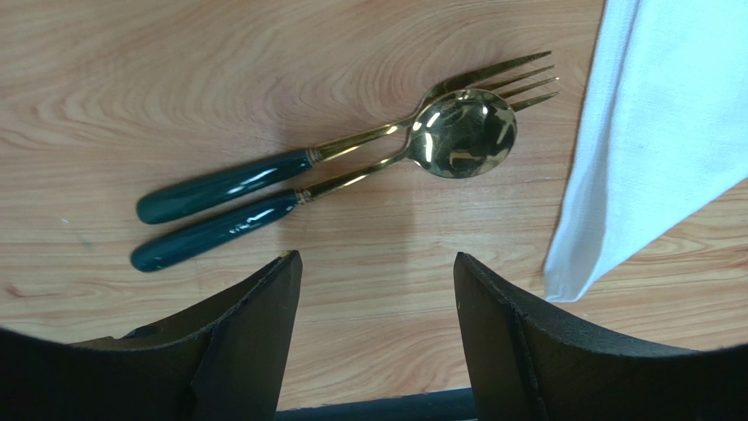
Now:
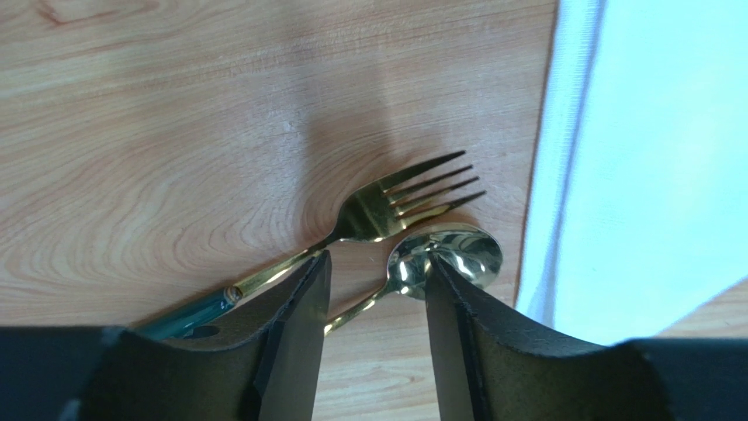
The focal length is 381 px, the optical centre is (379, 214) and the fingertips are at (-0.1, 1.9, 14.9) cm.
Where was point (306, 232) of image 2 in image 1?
[391, 93]
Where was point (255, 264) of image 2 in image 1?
[339, 122]
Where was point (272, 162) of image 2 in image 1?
[372, 20]
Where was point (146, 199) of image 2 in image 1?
[248, 45]
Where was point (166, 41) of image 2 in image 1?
out of view
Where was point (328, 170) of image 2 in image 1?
[419, 34]
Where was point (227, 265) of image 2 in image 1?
[313, 120]
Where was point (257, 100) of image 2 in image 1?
out of view
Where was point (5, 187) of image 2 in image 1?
[118, 20]
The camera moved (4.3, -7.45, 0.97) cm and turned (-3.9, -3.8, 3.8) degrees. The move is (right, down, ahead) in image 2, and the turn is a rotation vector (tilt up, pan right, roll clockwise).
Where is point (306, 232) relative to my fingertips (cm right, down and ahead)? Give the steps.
In image 1: (391, 93)
Lens distortion: small
Without the rotation = (391, 93) rotated by (3.9, 3.8, -3.8) degrees = (408, 62)
Parallax in y = 62 − 232 = -170 px
Pixels from centre = 62 − 214 = -152 px
Depth = (focal length × move down − pixels from centre × move ahead) / parallax = (381 × (-7.45) − (-152) × 0.97) / (-170) = (-2838.45 − (-147.44)) / (-170) = -2691.01 / (-170) = 15.8 cm
Right of the camera = (x − centre x) × depth / focal length = (306 − 379) × 15.8 / 381 = -3.0 cm
Down from the camera = (y − centre y) × depth / focal length = (232 − 214) × 15.8 / 381 = 0.7 cm
Offset = (right, down, depth) − fingertips = (-3.0, 0.7, 15.8) − (-0.1, 1.9, 14.9) = (-2.9, -1.2, 0.9) cm
Between the fingers? maybe
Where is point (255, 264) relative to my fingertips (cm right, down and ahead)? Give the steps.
In image 1: (339, 122)
Lens distortion: small
Without the rotation = (339, 122) rotated by (3.9, 3.8, -3.8) degrees = (357, 97)
Parallax in y = 97 − 264 = -167 px
Pixels from centre = 97 − 214 = -117 px
Depth = (focal length × move down − pixels from centre × move ahead) / parallax = (381 × (-7.45) − (-117) × 0.97) / (-167) = (-2838.45 − (-113.49)) / (-167) = -2724.96 / (-167) = 16.3 cm
Right of the camera = (x − centre x) × depth / focal length = (255 − 379) × 16.3 / 381 = -5.3 cm
Down from the camera = (y − centre y) × depth / focal length = (264 − 214) × 16.3 / 381 = 2.1 cm
Offset = (right, down, depth) − fingertips = (-5.3, 2.1, 16.3) − (-0.1, 1.9, 14.9) = (-5.2, 0.2, 1.4) cm
Between the fingers? no
